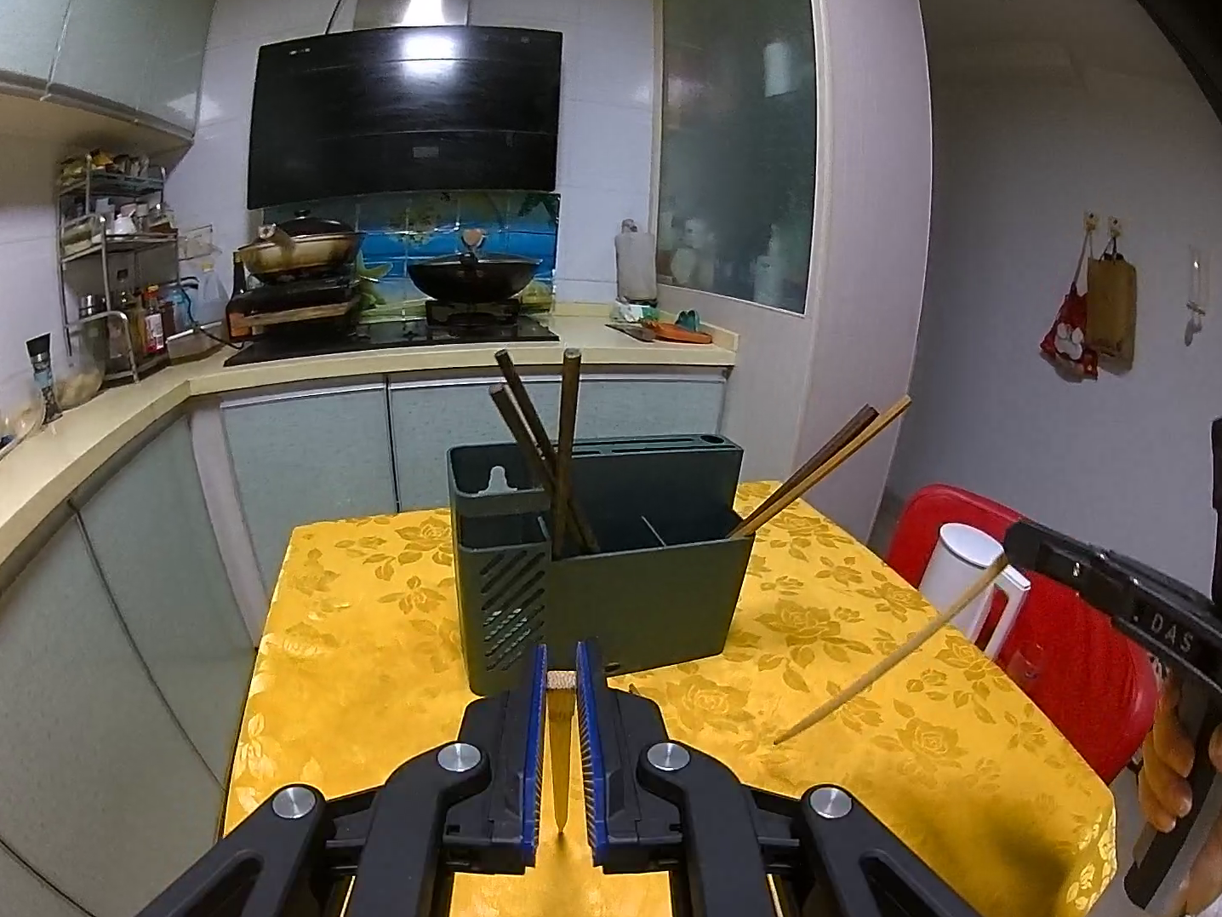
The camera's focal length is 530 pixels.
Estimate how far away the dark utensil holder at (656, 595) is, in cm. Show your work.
Actual span: about 17.1 cm
Edge pixels: (595, 440), (613, 672)
Span in the image = sqrt((613 - 595)^2 + (672 - 440)^2) = 233 px
Depth = focal length * actual span / span in the image = 530 * 17.1 / 233 = 38.9 cm
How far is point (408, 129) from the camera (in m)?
1.040
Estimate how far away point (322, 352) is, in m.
0.968
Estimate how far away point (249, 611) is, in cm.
115.1
